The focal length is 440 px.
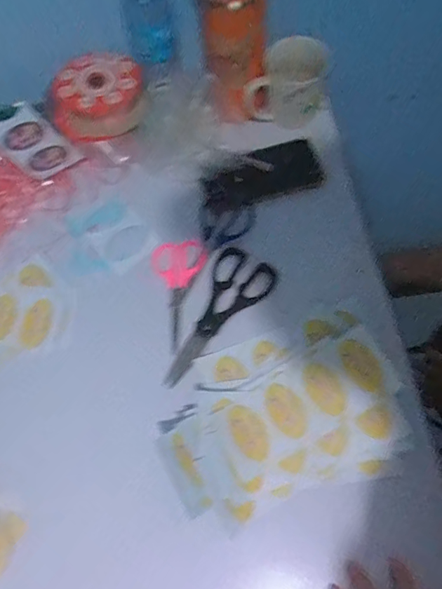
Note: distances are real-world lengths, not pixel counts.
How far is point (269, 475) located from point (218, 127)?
45.4cm

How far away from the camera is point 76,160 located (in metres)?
0.636

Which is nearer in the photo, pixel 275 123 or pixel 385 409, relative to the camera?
pixel 385 409

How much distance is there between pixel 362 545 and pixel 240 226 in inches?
15.44

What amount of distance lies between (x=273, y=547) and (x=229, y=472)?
88mm

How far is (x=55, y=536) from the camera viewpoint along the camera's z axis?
1.528 feet

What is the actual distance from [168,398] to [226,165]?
31.9cm

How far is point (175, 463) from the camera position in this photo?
17.94 inches

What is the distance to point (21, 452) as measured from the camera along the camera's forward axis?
49.5cm

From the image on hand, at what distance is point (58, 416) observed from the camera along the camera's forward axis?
508mm

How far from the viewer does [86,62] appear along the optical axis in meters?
0.599

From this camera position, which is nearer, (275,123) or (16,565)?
(16,565)

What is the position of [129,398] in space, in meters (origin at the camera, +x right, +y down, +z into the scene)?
(-0.107, 0.122, 0.512)

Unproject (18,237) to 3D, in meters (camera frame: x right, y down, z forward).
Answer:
(-0.270, -0.076, 0.591)

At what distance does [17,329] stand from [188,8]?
442 millimetres

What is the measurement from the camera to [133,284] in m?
0.561

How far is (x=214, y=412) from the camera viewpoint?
475mm

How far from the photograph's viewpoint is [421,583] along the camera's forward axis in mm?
428

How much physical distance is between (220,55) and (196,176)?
0.503ft

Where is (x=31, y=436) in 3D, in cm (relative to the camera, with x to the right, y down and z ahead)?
(-21.6, 16.2, 50.1)

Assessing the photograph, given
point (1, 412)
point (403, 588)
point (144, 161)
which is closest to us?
point (403, 588)

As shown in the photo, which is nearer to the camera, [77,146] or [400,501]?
[400,501]

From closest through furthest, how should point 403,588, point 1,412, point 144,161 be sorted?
point 403,588 → point 1,412 → point 144,161
